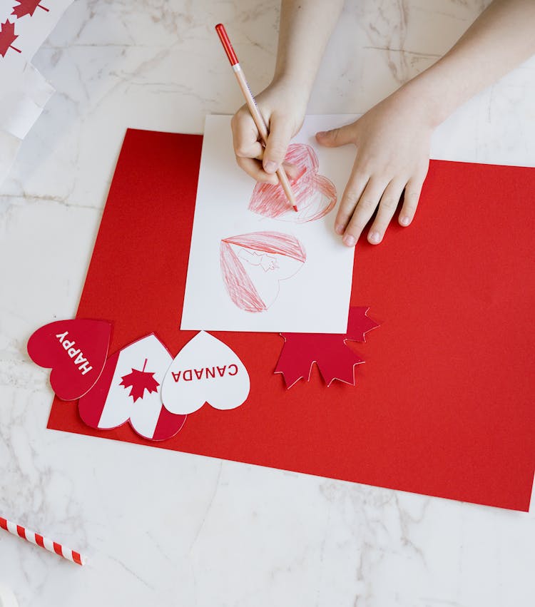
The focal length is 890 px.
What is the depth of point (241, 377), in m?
0.77
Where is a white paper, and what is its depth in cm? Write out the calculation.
Position in the image: (265, 265)
Edges: (228, 118), (275, 329)
Apparent span = sqrt((275 - 228)^2 + (329 - 118)^2) = 216 px
Actual span: about 19.5 cm
Depth = focal length * actual span / apparent span = 890 * 19.5 / 216 = 80.3 cm
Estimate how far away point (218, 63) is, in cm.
87.3
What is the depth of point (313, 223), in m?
0.80
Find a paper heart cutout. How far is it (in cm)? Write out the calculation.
Position in the image: (133, 391)
Edges: (115, 427), (153, 334)
Apparent span = sqrt((153 - 115)^2 + (427 - 334)^2) = 100 px
Actual span: about 8.8 cm
Depth = focal length * actual span / apparent span = 890 * 8.8 / 100 = 78.3 cm
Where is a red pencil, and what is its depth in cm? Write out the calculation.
Position in the image: (252, 106)
Edges: (218, 23), (295, 210)
Apparent span = sqrt((295 - 218)^2 + (210 - 23)^2) = 202 px
Actual span: about 16.7 cm
Depth = focal length * actual span / apparent span = 890 * 16.7 / 202 = 73.6 cm
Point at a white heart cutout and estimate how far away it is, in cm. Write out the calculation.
Position in the image: (205, 377)
Edges: (162, 391), (244, 365)
Apparent span = sqrt((244 - 162)^2 + (391 - 365)^2) = 86 px
Actual span: about 7.5 cm
Depth = focal length * actual span / apparent span = 890 * 7.5 / 86 = 77.6 cm
